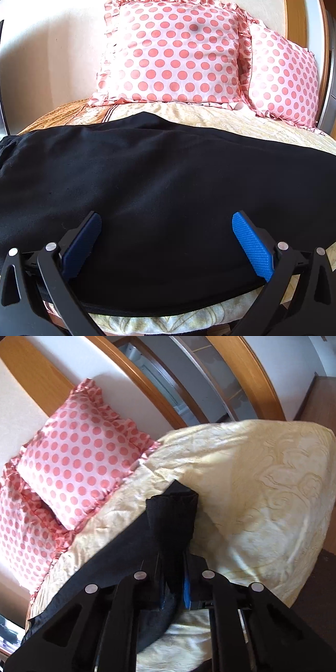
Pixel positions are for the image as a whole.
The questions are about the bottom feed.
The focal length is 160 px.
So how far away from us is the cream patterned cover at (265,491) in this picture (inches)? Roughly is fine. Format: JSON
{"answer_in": 5}
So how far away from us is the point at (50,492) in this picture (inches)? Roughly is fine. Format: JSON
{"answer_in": 17}
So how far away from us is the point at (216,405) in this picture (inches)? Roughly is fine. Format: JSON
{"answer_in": 82}
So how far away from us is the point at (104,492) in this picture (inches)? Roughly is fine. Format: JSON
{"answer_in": 18}
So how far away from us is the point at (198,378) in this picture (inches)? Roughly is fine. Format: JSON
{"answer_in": 70}
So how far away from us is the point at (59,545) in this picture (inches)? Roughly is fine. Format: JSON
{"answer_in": 18}
